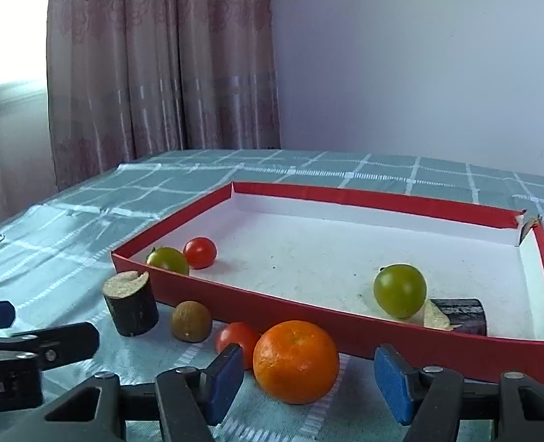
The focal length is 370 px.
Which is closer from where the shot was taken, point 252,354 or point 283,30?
point 252,354

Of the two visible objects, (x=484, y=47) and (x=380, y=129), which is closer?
(x=484, y=47)

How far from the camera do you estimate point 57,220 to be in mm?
473

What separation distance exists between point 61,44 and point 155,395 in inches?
40.21

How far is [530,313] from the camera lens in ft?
0.674

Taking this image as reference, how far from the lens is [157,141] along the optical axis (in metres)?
1.035

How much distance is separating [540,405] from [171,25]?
1.212 metres

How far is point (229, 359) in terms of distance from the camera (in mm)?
110

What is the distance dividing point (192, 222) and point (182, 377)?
0.285m

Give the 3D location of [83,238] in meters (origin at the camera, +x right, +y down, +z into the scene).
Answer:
(-0.224, 0.015, 0.399)

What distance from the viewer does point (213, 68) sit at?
1238mm

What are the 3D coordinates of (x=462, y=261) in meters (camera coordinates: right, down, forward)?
(0.158, 0.031, 0.280)

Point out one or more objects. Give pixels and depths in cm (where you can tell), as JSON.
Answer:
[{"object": "red cherry tomato", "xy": [235, 337]}, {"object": "red tray", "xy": [413, 344], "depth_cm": 17.1}, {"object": "dark-skinned cut stub", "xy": [132, 304], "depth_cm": 22.4}, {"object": "brown round fruit", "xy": [191, 320], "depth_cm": 21.6}, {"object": "mandarin", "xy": [295, 362], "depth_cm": 16.3}]

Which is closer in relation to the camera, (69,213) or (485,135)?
(69,213)

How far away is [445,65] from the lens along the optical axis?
3.175 ft

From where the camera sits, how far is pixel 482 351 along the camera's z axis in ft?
0.506

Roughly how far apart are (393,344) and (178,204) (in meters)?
0.366

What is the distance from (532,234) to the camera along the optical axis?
0.889 feet
